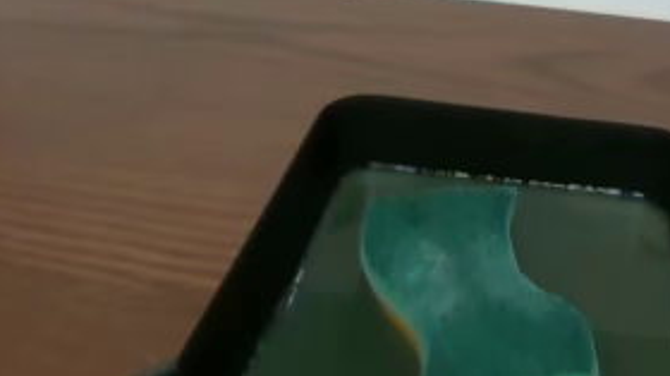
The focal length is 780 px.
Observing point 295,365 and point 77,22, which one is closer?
point 295,365

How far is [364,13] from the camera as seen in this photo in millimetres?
578

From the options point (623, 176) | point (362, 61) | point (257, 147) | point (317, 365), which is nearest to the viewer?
point (317, 365)

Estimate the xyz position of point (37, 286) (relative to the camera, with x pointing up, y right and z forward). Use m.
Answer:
(-0.040, -0.120, 0.359)

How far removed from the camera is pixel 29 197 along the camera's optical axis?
0.410 m

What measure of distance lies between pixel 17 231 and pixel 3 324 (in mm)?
60

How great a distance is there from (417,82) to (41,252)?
23.2 centimetres

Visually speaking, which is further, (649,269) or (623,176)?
(623,176)

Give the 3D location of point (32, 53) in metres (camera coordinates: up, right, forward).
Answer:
(0.087, -0.188, 0.539)

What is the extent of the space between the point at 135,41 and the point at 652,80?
34.5 cm

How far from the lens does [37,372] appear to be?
0.321m

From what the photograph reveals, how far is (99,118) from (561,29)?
12.32 inches

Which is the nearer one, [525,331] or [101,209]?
[525,331]

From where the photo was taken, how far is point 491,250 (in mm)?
312

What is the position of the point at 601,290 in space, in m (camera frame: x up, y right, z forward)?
(-0.046, 0.116, 0.328)

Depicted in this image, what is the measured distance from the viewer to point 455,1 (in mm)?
590

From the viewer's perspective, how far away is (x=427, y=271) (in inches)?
11.96

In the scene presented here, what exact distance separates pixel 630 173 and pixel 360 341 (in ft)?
0.528

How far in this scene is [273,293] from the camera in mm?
333

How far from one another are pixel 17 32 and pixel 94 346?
1.011ft

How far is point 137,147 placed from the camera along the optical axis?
0.444 metres

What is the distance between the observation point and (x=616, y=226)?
0.361 metres

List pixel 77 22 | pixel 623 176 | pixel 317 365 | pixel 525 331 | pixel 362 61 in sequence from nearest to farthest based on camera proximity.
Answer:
pixel 525 331 → pixel 317 365 → pixel 623 176 → pixel 362 61 → pixel 77 22
